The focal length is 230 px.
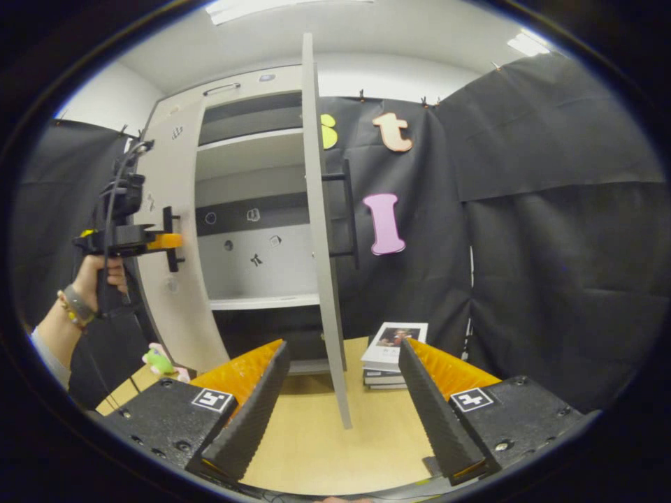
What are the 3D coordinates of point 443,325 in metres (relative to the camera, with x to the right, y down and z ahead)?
(0.617, 0.481, 1.112)

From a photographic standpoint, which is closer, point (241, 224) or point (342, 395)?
point (342, 395)

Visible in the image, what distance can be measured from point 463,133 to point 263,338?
141.3cm

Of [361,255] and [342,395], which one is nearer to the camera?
[342,395]

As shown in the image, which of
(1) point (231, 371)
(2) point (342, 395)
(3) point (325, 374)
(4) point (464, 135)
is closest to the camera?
(1) point (231, 371)

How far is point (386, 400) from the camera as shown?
50.3cm

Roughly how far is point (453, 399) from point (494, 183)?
103.3 centimetres

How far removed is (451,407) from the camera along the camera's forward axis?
6.0 cm

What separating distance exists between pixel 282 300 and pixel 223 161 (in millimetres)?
470

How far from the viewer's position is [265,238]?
724 mm

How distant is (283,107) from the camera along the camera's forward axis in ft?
1.675

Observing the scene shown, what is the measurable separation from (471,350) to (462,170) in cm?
120.5

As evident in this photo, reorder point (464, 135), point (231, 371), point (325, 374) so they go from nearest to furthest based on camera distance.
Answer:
point (231, 371), point (325, 374), point (464, 135)

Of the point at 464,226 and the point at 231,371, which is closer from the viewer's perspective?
the point at 231,371

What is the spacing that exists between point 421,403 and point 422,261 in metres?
1.039

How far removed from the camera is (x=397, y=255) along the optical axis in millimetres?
1031

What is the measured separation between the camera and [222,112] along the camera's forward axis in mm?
460

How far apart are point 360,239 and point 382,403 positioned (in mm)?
749

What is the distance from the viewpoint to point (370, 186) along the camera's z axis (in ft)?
3.238

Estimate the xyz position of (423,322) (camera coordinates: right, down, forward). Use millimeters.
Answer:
(473, 433, 1089)

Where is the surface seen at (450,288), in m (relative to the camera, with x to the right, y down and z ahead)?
(0.617, 0.225, 1.076)

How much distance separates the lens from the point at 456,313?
110.2 cm

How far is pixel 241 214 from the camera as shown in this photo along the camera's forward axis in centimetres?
70.6
